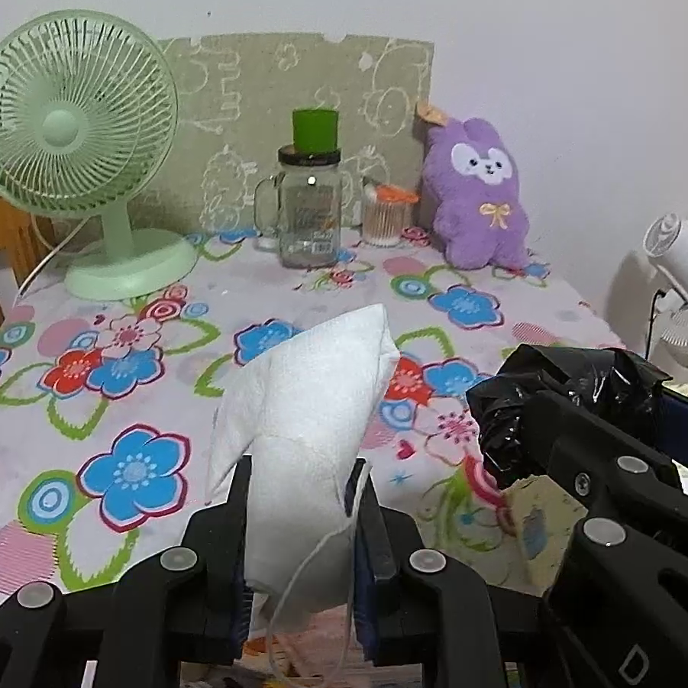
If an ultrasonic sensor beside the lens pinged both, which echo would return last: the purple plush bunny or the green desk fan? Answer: the purple plush bunny
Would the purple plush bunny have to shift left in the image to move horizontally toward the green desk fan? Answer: yes
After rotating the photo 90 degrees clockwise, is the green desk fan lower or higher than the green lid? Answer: higher
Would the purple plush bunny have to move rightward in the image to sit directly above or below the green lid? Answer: no
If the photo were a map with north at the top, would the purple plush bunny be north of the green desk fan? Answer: no
